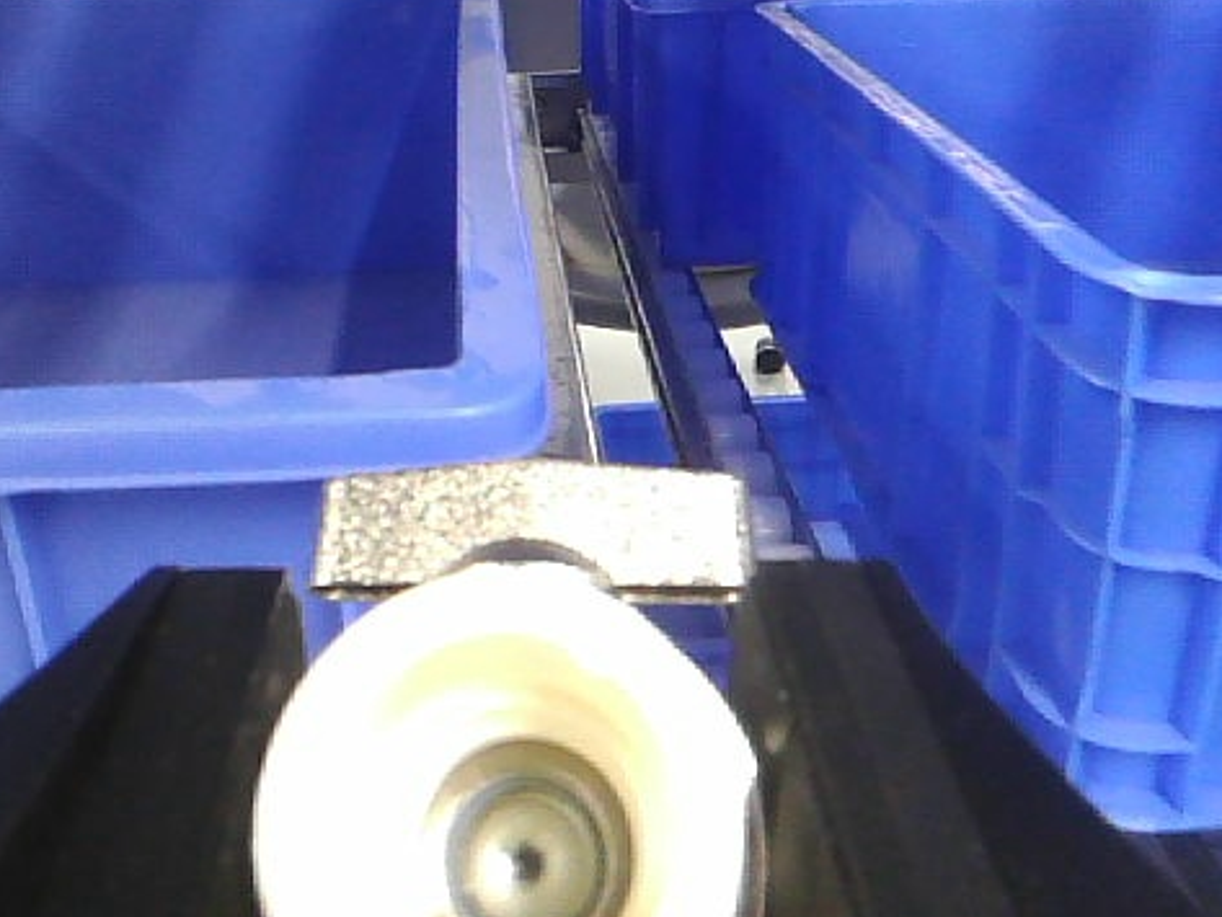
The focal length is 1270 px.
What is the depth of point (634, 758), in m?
0.092
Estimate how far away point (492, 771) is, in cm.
9.3
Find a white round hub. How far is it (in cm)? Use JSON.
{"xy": [507, 789], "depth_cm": 9.3}
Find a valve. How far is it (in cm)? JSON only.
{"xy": [533, 528], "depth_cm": 10.6}
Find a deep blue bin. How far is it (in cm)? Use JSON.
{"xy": [91, 430], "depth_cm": 24.2}
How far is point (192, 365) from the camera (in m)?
0.633
